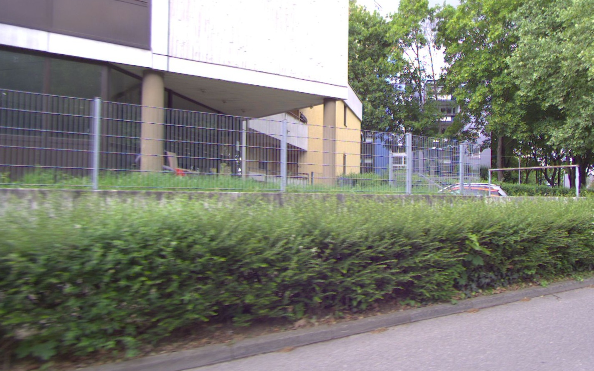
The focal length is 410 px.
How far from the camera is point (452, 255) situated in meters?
4.98

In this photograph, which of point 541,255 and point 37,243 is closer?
point 37,243

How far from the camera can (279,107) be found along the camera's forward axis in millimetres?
12057

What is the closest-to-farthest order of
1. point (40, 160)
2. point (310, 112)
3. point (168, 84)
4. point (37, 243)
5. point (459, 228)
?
point (37, 243), point (459, 228), point (40, 160), point (168, 84), point (310, 112)

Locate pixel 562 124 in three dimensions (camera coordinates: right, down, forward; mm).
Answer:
(16750, -3685, 24486)

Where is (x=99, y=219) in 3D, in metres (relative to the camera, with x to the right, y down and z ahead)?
(-1.61, 0.27, 3.55)

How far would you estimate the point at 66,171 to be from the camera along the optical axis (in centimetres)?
797

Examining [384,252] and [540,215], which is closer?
[384,252]

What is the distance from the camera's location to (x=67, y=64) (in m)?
8.54

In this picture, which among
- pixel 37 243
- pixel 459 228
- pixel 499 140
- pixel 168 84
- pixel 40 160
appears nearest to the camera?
pixel 37 243

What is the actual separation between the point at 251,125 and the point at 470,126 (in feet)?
112

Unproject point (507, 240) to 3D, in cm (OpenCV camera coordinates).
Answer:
(280, 71, 523)

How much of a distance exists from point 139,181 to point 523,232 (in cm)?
551

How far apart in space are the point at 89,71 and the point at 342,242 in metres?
7.26

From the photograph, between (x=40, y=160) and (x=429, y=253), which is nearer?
(x=429, y=253)

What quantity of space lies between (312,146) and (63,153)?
14.4 m

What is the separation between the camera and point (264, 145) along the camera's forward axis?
20157 mm

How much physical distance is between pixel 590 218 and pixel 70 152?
9.09 meters

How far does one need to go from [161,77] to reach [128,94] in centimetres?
218

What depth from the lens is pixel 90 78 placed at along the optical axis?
30.8ft

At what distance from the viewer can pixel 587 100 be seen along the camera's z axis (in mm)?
21990

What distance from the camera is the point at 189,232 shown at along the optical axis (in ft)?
12.0

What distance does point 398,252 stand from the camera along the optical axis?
4.58 meters
